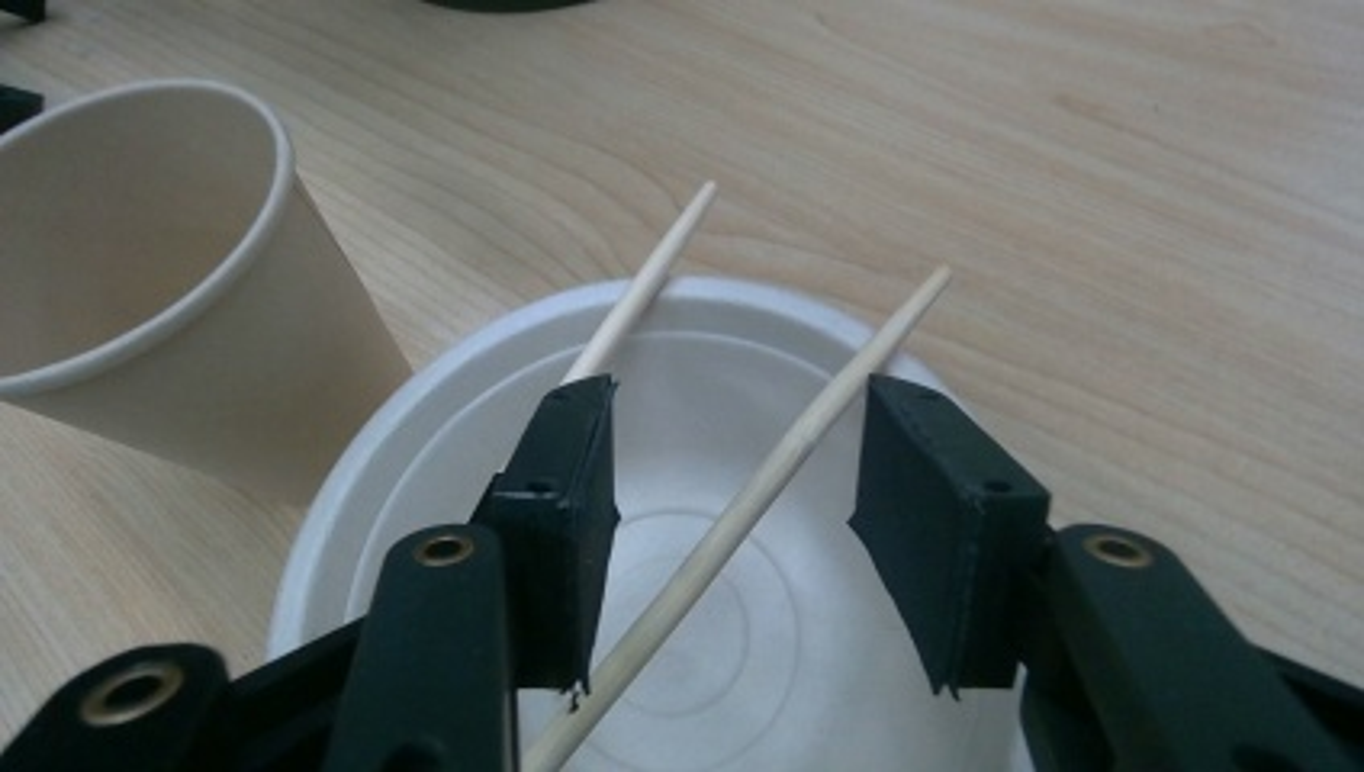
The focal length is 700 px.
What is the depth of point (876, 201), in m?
0.216
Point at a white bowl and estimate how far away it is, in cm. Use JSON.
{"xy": [783, 686], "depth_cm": 15.2}
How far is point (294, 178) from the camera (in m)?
0.131
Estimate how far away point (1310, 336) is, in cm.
17.9
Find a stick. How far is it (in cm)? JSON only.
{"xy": [628, 310], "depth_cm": 14.5}
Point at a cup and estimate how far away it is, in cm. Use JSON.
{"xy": [197, 342], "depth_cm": 12.0}
